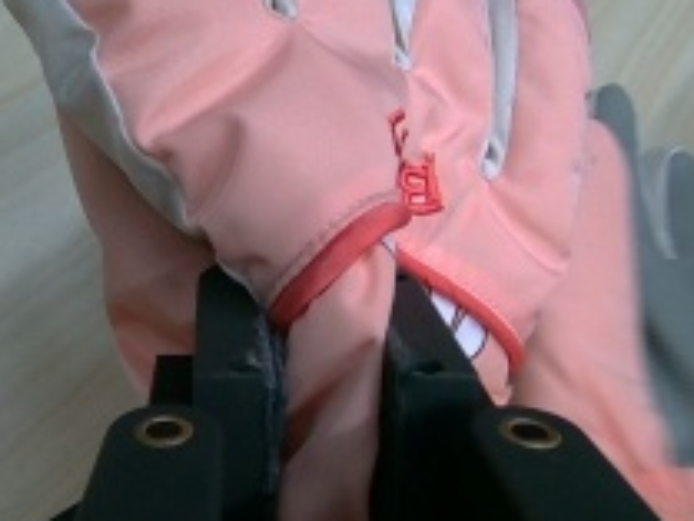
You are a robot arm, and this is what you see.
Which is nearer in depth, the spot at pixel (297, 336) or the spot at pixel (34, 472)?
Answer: the spot at pixel (297, 336)
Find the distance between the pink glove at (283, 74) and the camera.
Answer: ~3.5 in
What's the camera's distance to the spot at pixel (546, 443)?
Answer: ~2.9 in
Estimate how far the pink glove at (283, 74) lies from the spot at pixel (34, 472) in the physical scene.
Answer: ~5.0 in
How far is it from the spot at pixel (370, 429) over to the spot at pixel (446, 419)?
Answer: ~0.4 in
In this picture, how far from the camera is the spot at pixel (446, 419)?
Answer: ~3.1 in
